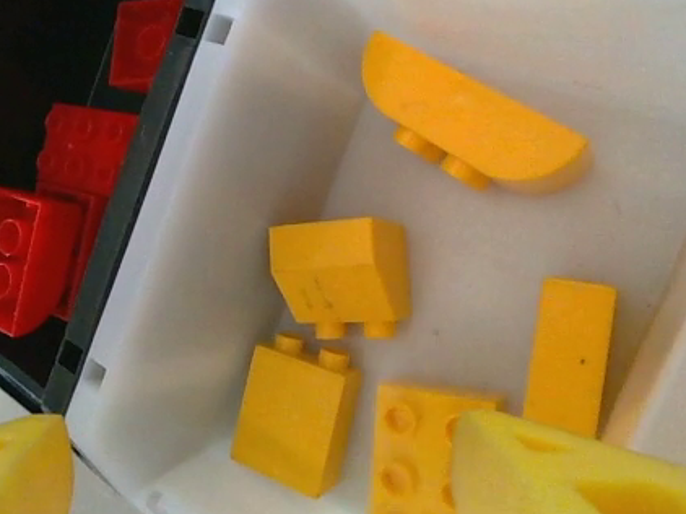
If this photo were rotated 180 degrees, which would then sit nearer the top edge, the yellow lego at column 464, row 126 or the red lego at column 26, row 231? the red lego
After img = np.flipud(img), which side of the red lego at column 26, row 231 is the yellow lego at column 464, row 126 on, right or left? right
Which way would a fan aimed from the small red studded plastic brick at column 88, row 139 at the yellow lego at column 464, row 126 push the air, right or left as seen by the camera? right
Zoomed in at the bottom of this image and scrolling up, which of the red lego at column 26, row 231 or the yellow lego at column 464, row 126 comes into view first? the red lego
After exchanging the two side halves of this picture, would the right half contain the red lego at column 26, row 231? yes
